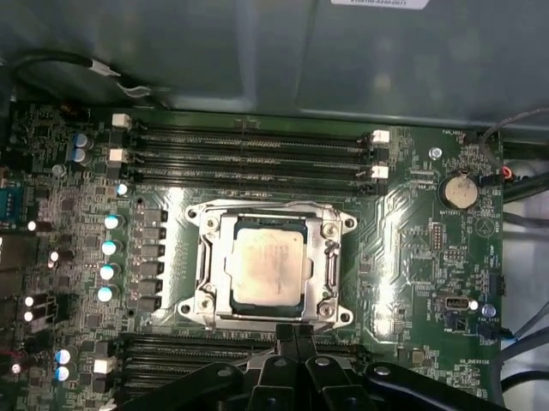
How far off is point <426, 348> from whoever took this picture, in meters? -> Around 0.202 meters.
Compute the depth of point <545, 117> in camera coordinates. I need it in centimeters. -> Around 19.1 centimeters.
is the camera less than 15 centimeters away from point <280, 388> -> Yep.
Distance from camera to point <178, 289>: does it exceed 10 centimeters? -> Yep.
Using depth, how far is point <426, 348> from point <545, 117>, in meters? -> Around 0.149 meters.
